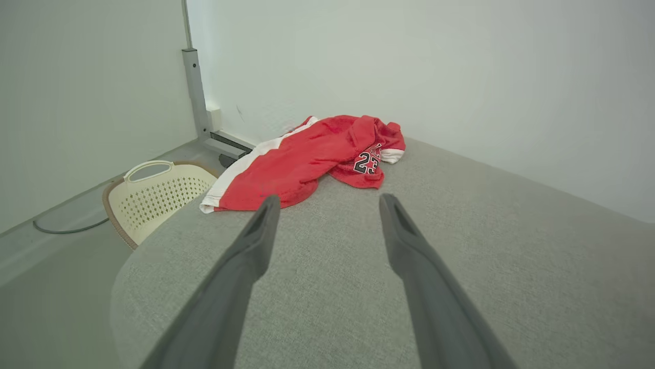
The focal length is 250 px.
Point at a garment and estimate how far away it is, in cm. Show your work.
Location: (311, 159)
Edge pixels: (218, 178), (404, 140)
Span in the image = √((404 - 218)² + (178 - 140)²) = 190 px
Actual span ≈ 28.7 cm
Distance from the camera = focal length × actual span / span in the image = 250 × 28.7 / 190 = 37.8 cm
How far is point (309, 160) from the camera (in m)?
0.357
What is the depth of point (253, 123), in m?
0.894
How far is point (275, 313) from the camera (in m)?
0.210
